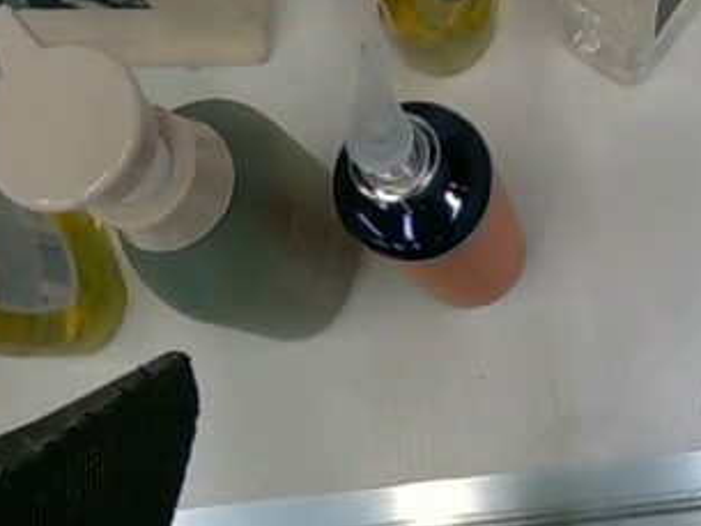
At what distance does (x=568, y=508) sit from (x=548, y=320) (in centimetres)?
8.6

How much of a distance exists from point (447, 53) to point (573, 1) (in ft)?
0.23

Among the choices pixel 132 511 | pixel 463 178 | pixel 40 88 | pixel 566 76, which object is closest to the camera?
pixel 132 511

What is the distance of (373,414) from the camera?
1.411ft

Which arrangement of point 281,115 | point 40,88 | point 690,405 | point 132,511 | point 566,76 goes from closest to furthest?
point 132,511
point 40,88
point 690,405
point 566,76
point 281,115

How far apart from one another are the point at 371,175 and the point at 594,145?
18.8 centimetres

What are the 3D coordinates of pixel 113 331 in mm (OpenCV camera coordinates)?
(-114, 34, 465)

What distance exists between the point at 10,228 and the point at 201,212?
0.13m

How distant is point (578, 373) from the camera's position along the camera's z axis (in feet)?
1.33

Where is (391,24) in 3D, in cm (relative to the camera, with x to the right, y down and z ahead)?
(1.8, -10.2, 38.4)

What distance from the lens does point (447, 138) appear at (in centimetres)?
29.3

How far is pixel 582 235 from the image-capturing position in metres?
0.42

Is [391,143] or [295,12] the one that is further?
[295,12]

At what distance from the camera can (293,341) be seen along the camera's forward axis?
1.463 feet

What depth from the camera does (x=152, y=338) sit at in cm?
46.8

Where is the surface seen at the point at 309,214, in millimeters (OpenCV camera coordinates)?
(-15, -19, 368)

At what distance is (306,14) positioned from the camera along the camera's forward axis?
47.2 cm

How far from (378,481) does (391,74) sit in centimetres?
19.9

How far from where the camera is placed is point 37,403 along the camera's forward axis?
0.48 metres

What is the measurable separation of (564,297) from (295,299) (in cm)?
12.6

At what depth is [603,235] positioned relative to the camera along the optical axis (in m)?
0.41

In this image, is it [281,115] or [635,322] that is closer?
[635,322]

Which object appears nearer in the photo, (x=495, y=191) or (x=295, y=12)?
(x=495, y=191)
